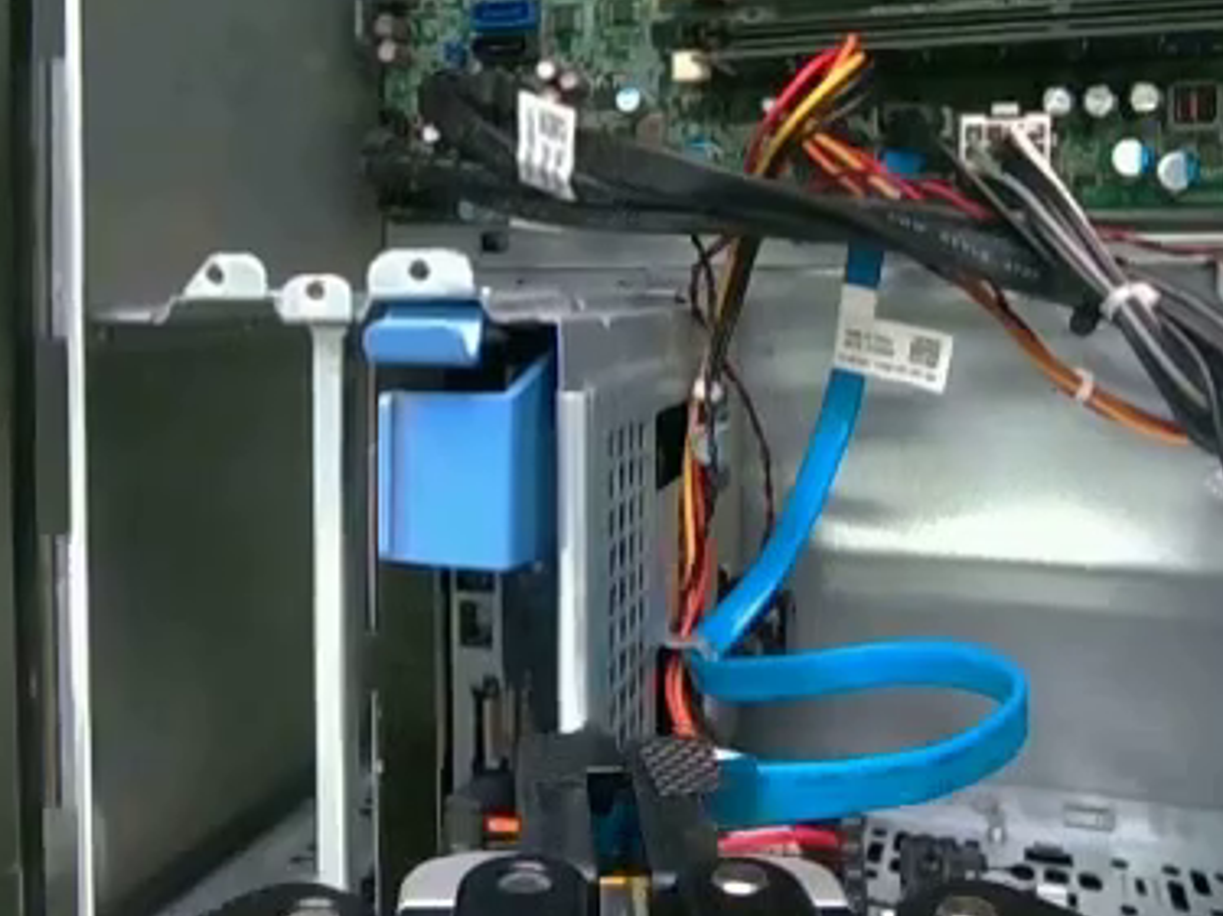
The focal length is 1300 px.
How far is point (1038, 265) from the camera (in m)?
0.246
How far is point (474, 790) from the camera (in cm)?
19.8
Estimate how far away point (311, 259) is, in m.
0.314
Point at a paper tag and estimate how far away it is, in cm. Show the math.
Location: (885, 350)
Endpoints: (838, 326), (950, 351)
Size in pixels = √((950 − 838)² + (351 − 326)²) = 115 px
Physical size ≈ 2.3 cm
Depth = focal length × physical size / size in pixels = 1300 × 2.3 / 115 = 26.0 cm
